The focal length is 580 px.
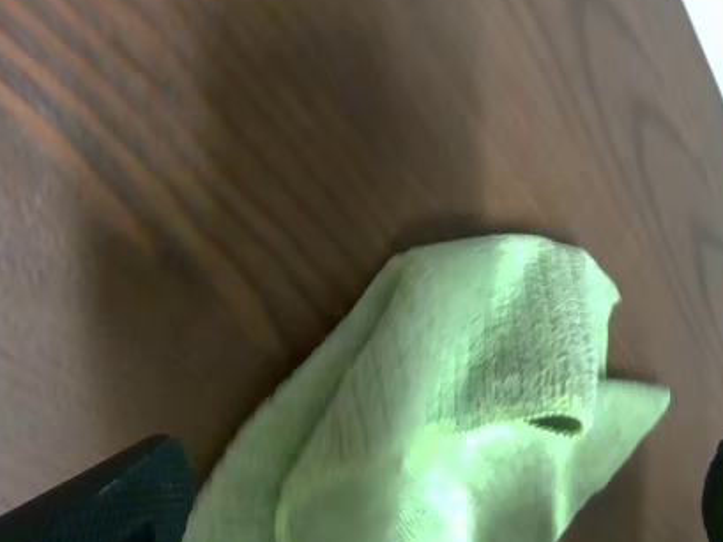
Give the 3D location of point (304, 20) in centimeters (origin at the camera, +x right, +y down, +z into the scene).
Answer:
(-2.1, -9.4, 21.9)

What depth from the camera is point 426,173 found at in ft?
0.827

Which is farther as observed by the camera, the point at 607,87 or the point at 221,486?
the point at 607,87

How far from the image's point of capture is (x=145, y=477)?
88mm

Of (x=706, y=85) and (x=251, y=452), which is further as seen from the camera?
(x=706, y=85)

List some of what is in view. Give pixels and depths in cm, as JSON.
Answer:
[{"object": "cloth", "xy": [456, 422], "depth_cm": 23.0}]

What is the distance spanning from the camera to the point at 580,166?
309 millimetres

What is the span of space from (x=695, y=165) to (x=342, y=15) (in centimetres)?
29.0

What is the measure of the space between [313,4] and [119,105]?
8.2 centimetres

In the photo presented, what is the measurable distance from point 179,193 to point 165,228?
1.3cm

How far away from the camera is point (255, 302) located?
0.701 ft

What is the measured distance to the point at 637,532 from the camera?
35.5 cm

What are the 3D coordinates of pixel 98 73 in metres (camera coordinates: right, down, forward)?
(-0.079, -0.060, 0.185)

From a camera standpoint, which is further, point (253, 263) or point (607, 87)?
point (607, 87)

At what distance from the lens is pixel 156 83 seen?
194 millimetres

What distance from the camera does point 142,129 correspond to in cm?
19.2

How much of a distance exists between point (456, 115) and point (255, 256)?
4.53 inches

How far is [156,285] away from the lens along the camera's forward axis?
19.6 centimetres
